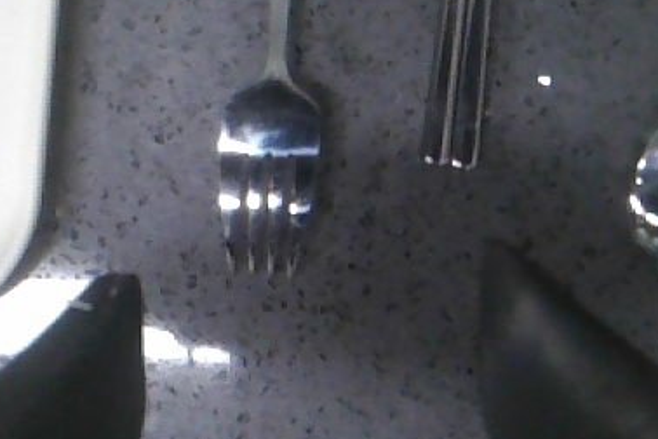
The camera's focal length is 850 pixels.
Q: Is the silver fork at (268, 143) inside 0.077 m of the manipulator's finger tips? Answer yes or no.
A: No.
